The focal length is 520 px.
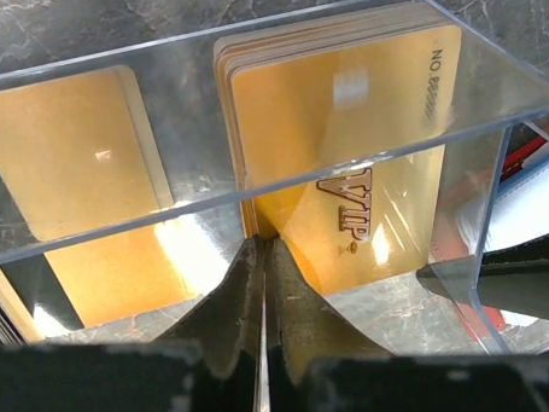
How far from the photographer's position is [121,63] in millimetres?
124

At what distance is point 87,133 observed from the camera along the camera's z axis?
120 mm

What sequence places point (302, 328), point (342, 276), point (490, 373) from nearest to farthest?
point (490, 373), point (302, 328), point (342, 276)

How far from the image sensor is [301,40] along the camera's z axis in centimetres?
12.6

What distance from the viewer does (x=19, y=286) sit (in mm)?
157

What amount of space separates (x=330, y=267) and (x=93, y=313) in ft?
0.262

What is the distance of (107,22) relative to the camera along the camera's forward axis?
11.9 centimetres

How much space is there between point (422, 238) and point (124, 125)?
95 millimetres

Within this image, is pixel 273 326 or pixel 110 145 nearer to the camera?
pixel 273 326

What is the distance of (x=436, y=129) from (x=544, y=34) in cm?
6.3

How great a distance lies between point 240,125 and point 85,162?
3.6 cm

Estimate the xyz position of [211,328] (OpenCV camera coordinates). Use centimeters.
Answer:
(-1.0, 2.0, 8.5)

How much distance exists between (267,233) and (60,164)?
5.5cm

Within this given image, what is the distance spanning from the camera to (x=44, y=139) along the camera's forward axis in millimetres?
119

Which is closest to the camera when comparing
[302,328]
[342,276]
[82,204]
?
[302,328]

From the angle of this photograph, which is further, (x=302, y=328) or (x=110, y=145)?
(x=110, y=145)

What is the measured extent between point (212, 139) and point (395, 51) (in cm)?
4.9

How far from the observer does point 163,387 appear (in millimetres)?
32

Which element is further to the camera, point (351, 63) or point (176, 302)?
point (176, 302)

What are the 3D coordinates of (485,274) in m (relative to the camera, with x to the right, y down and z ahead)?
(0.062, 0.020, 0.154)

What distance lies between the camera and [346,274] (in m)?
0.163

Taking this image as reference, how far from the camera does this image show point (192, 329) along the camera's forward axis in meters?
0.085

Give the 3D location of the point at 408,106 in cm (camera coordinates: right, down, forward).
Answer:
(3.2, -2.3, 12.2)
